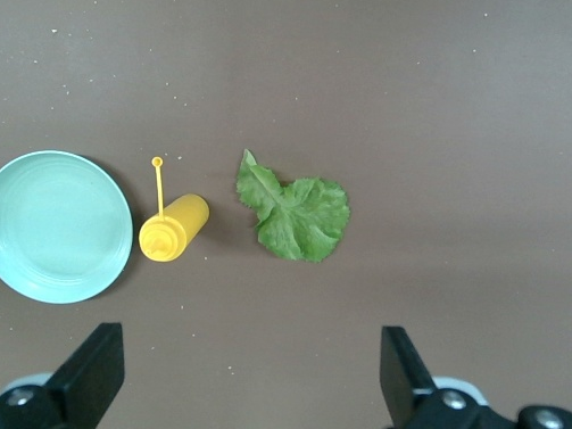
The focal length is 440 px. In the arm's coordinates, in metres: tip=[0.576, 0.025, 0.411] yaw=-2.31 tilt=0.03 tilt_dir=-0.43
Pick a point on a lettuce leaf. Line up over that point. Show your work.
Lettuce leaf: at (303, 214)
Spot straight below the gripper: (277, 196)
Gap right in the image ≈ 0.032 m
Gap up in the image ≈ -0.023 m
Image right, in the arm's axes = (cos(yaw), sin(yaw)) = (cos(-2.31), sin(-2.31)) = (-0.674, -0.739)
Image up, in the arm's axes = (-sin(yaw), cos(yaw)) = (0.739, -0.674)
Move = gap right × image right + gap up × image up = 0.032 × (-0.674, -0.739) + (-0.023) × (0.739, -0.674) = (-0.039, -0.008) m
Goal = tip + move = (0.576, 0.025) + (-0.039, -0.008) = (0.537, 0.017) m
Distance to move = √((-0.039)² + (-0.008)²) = 0.040 m
Lined up before moving (within 0.02 m)? 0.040 ≥ 0.02, so no
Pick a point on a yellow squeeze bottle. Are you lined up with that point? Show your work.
Yellow squeeze bottle: at (166, 231)
Spot straight below the gripper: (277, 196)
Gap right in the image ≈ -0.105 m
Gap up in the image ≈ -0.015 m
Image right, in the arm's axes = (cos(yaw), sin(yaw)) = (cos(-2.31), sin(-2.31)) = (-0.674, -0.739)
Image up, in the arm's axes = (-sin(yaw), cos(yaw)) = (0.739, -0.674)
Move = gap right × image right + gap up × image up = -0.105 × (-0.674, -0.739) + (-0.015) × (0.739, -0.674) = (0.060, 0.088) m
Goal = tip + move = (0.576, 0.025) + (0.060, 0.088) = (0.636, 0.113) m
Distance to move = √(0.060² + 0.088²) = 0.107 m
Lined up (within 0.02 m)? 0.107 ≥ 0.02, so no
